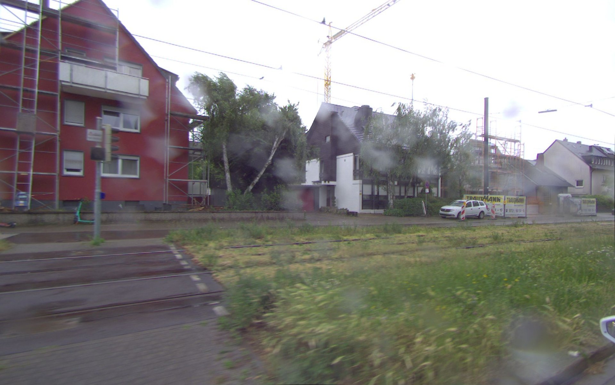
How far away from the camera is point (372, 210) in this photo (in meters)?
29.4

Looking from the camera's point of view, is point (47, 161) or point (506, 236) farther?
point (47, 161)

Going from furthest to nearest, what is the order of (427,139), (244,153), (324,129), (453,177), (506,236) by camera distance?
(324,129), (453,177), (427,139), (244,153), (506,236)

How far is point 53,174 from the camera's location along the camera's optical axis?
17085 mm

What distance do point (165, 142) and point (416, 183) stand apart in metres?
25.5

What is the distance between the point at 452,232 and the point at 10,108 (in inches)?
872

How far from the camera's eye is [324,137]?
115ft

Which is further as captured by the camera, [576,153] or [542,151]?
[542,151]

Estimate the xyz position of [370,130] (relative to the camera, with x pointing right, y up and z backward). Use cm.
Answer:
(522, 534, -2717)

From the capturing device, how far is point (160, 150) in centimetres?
2014

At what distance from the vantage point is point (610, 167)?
185 feet

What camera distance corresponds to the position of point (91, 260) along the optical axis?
706 inches

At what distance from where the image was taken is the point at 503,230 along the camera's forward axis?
14522 mm

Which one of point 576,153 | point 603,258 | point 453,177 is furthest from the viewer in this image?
point 576,153

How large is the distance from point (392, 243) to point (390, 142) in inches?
845

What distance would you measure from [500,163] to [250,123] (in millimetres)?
36196

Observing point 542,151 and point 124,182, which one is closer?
point 124,182

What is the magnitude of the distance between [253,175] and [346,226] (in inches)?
438

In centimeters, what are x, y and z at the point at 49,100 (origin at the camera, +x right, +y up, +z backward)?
(-1401, 487, -1696)

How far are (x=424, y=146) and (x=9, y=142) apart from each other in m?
25.9

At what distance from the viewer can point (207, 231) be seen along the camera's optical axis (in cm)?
1042

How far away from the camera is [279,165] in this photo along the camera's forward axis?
2202cm

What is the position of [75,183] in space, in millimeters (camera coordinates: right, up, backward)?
(-13101, 591, -17649)
